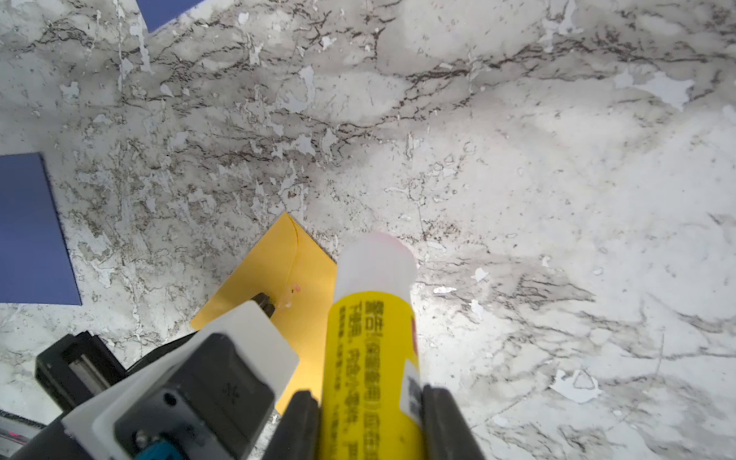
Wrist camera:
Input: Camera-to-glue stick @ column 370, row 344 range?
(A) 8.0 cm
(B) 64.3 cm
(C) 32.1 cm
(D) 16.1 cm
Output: A
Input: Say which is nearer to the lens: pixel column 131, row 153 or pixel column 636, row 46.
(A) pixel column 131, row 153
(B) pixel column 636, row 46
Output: B
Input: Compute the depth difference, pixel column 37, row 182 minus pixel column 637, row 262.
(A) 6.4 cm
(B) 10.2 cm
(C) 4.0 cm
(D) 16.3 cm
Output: A
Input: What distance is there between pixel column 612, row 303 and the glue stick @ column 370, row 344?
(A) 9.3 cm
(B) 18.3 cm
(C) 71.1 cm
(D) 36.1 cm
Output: B
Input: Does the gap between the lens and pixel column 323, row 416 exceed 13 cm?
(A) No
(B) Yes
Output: A
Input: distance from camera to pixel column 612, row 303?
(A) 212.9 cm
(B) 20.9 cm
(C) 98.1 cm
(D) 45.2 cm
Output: B
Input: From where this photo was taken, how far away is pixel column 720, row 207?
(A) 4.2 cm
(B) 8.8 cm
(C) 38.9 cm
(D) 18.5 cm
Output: D
